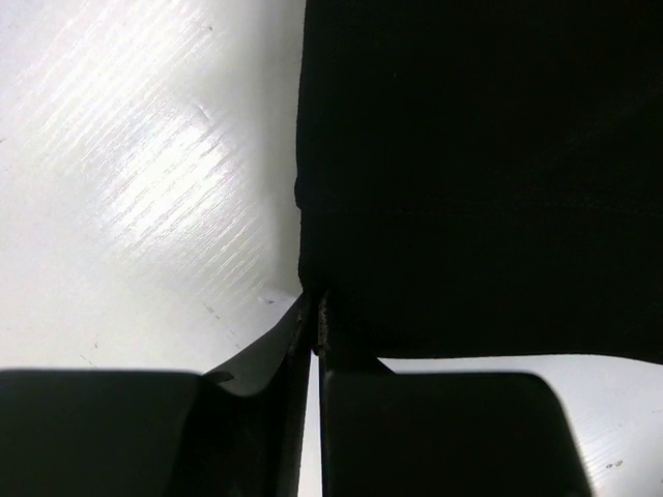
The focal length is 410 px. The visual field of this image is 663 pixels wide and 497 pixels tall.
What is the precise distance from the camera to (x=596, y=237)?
0.151 metres

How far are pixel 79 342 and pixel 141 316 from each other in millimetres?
28

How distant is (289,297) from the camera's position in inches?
6.07

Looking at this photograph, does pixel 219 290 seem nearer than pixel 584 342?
Yes

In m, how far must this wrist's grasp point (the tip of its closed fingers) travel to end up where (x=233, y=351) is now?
0.043

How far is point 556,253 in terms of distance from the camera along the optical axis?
0.498 ft

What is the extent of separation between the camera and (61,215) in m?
0.133

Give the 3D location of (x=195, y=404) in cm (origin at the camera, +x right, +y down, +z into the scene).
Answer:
(-1.1, 1.2, 3.2)

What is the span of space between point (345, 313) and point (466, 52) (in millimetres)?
96

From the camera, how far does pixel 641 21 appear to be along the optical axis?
119 mm

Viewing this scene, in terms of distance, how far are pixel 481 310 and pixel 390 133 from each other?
78 millimetres

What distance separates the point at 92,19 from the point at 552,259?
16.8 centimetres

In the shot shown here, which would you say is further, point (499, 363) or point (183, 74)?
point (499, 363)

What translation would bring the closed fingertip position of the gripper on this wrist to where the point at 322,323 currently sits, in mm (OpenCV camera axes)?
(4, 3, -39)

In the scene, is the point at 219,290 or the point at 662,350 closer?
the point at 219,290

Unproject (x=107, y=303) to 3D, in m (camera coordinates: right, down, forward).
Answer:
(-0.083, 0.019, 0.150)

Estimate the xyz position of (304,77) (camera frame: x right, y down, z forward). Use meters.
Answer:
(-0.008, -0.052, 0.120)

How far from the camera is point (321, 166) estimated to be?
0.429ft

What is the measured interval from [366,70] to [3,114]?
10.7 centimetres

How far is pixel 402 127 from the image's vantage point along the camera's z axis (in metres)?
0.128

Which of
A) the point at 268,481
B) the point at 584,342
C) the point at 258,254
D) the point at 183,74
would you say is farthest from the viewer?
the point at 584,342

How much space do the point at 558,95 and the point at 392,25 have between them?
58 millimetres

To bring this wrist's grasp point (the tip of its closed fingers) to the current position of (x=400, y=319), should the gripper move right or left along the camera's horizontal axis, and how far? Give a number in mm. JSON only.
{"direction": "right", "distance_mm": 33}

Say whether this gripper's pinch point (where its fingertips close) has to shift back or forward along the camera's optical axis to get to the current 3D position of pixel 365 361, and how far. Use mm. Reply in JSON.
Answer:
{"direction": "back", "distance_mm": 66}

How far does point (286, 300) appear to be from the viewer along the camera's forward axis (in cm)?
15.5

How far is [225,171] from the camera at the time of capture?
131 millimetres

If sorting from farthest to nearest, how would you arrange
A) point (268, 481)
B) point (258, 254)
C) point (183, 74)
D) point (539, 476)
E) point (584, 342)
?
point (584, 342) → point (258, 254) → point (183, 74) → point (268, 481) → point (539, 476)
